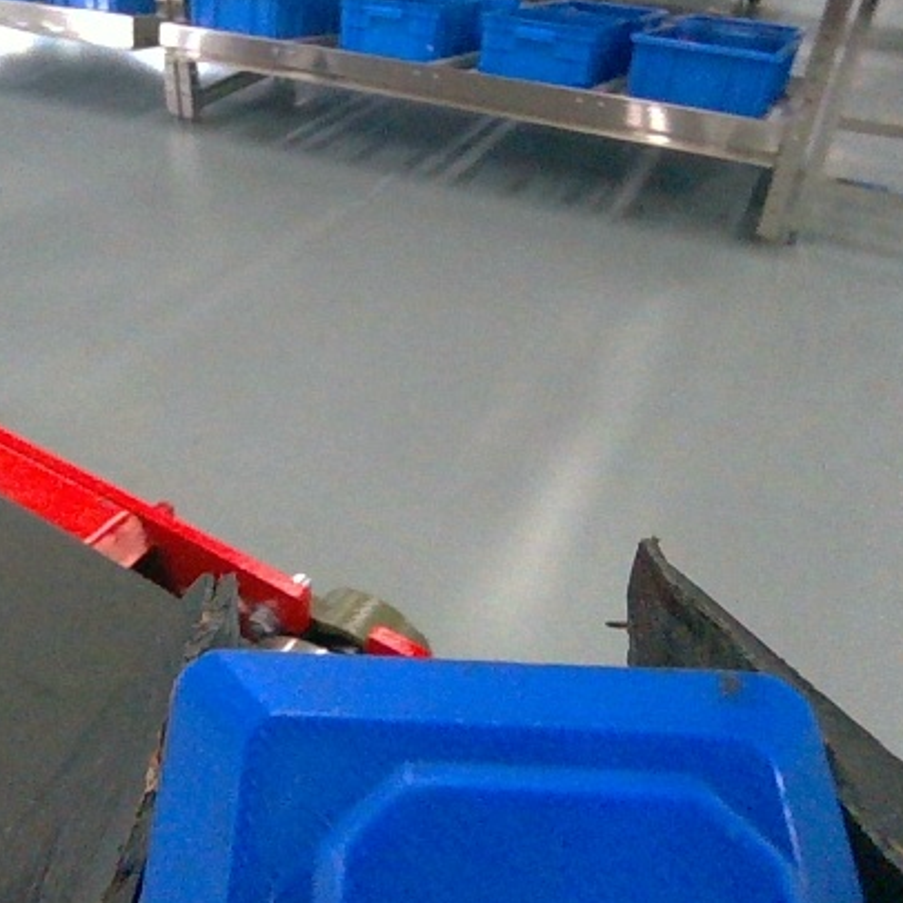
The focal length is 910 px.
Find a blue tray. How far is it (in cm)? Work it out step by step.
Position in the image: (336, 784)
Edge pixels: (163, 784), (830, 784)
Size in pixels = 830 - 163 = 667 px
Actual size ≈ 4.7 cm
Distance from the camera = focal length · actual size / size in pixels = 910 · 4.7 / 667 = 6.4 cm
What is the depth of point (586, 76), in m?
2.42
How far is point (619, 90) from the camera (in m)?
2.41
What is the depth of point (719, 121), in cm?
226.8
